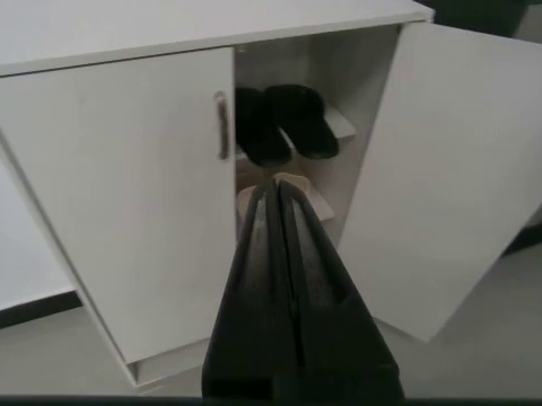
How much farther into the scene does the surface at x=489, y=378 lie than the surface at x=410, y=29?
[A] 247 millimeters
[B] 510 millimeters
[B] 510 millimeters
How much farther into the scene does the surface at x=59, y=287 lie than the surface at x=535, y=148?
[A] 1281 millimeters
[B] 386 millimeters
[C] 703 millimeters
[B] 386 millimeters
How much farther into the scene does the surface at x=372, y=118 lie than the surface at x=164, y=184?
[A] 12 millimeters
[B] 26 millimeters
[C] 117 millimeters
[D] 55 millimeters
[C] 117 millimeters
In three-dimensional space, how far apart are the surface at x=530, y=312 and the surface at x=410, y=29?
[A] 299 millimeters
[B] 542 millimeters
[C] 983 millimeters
[C] 983 millimeters
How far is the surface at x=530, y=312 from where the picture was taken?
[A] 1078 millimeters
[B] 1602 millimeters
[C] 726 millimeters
[A] 1078 millimeters
